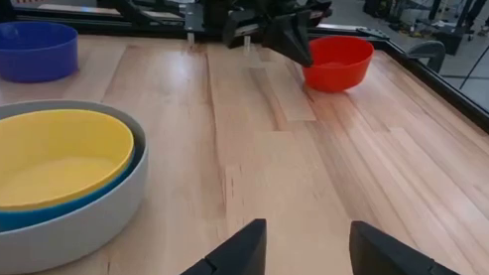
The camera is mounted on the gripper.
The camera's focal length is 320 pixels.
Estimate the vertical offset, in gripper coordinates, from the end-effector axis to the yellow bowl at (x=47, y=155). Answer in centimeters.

Down by 2.4 centimeters.

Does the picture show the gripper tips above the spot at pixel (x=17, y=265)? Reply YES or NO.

YES.

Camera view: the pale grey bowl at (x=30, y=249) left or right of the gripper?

Left.

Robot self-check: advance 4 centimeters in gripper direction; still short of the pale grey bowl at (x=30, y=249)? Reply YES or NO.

YES.

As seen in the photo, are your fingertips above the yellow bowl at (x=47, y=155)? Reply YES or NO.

NO.

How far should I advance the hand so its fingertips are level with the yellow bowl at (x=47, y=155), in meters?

About 0.171 meters.

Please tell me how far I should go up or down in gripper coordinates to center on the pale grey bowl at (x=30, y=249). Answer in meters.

Down by 0.052 meters.

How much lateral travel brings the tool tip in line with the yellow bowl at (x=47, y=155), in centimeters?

Left by 21.7 centimeters.

